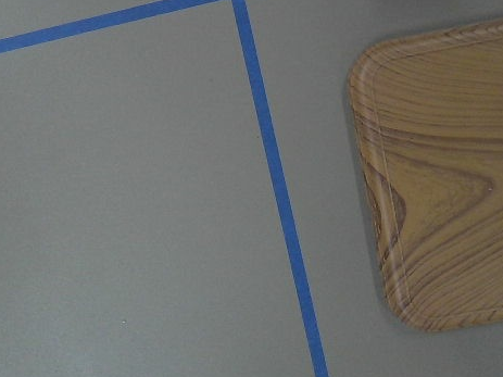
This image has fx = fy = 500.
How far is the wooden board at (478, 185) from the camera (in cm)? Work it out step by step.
Actual span ~ 21.3 cm
Opposite edges: (452, 29), (501, 318)
Span in the image = sqrt((501 - 452)**2 + (318 - 29)**2) = 293 px
Distance = focal length * actual span / span in the image = 500 * 21.3 / 293 = 36.3 cm
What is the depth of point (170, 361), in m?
0.397
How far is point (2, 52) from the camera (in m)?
0.389
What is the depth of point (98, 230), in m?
0.394
